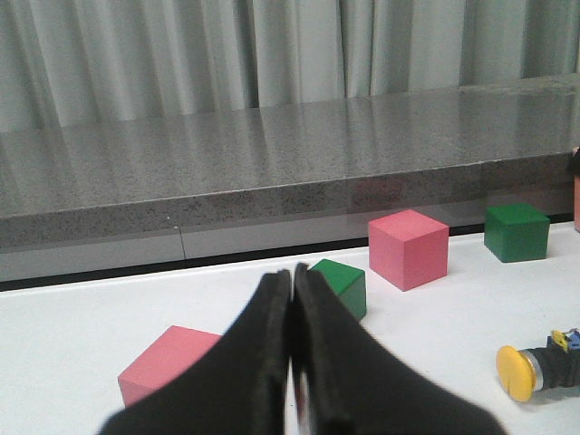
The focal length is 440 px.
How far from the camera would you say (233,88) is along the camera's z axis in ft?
3.601

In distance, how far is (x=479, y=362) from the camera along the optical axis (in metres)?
0.368

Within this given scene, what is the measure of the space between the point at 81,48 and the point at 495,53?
1033 mm

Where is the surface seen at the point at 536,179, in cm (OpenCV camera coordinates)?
(29.8, -2.1, 54.4)

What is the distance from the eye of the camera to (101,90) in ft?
3.671

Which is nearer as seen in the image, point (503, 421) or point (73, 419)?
point (503, 421)

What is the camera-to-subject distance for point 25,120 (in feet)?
3.686

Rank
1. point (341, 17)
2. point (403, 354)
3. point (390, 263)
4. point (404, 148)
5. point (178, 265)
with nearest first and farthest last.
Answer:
point (403, 354)
point (390, 263)
point (178, 265)
point (404, 148)
point (341, 17)

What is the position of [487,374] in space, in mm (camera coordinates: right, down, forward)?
(156, 141, 356)

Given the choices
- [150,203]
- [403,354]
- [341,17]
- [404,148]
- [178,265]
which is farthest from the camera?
[341,17]

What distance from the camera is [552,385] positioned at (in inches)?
12.34

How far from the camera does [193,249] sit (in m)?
0.563

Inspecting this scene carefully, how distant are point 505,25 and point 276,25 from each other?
570mm

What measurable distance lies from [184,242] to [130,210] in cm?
7.5

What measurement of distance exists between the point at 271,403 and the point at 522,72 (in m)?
1.276

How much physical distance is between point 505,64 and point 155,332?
1.084 meters

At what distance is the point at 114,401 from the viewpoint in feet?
1.199

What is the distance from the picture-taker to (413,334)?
1.335ft

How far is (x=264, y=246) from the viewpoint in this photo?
570 millimetres

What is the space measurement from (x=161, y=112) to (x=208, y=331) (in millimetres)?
833

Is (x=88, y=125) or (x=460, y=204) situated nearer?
(x=460, y=204)

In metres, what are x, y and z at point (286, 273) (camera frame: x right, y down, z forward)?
(-0.001, 0.021, 0.121)
